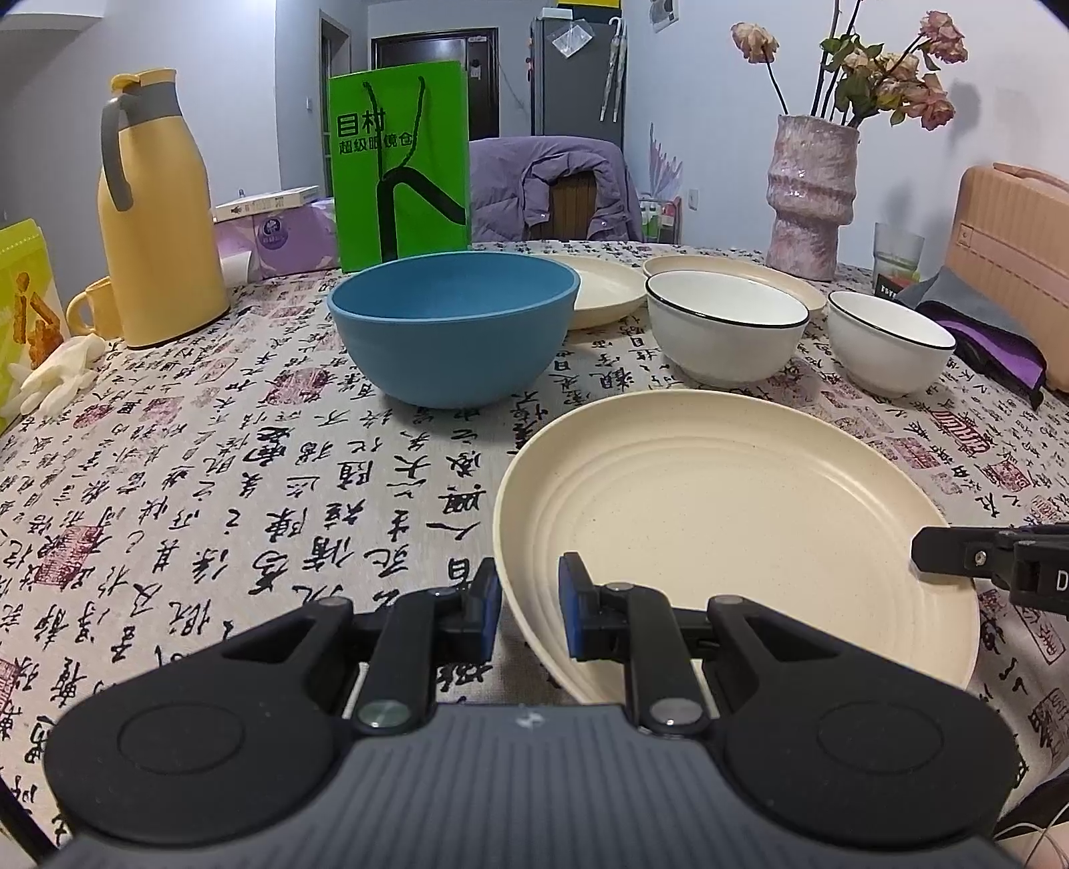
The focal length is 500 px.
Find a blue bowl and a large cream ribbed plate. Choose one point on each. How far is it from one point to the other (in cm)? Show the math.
Blue bowl: pixel (443, 330), depth ≈ 22.7 cm
Large cream ribbed plate: pixel (695, 496), depth ≈ 21.2 cm
Difference across the image ≈ 13.7 cm
Depth difference = 22.7 − 21.2 = 1.5 cm
Total distance = √(difference across the image² + depth difference²) = √(13.7² + 1.5²) = 13.8 cm
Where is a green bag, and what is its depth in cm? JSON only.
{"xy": [399, 121], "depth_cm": 51.4}
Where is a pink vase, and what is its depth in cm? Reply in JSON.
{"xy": [814, 158], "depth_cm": 52.6}
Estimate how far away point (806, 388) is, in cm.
32.6
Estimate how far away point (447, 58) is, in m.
3.686
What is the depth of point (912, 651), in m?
0.134
